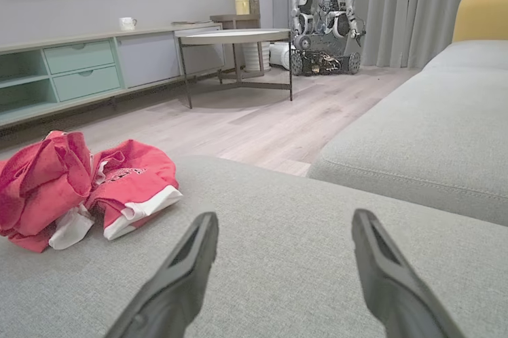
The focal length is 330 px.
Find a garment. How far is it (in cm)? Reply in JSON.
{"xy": [136, 186], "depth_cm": 42.1}
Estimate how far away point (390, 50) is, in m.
3.520
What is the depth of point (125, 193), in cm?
39.9
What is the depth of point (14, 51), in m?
1.661
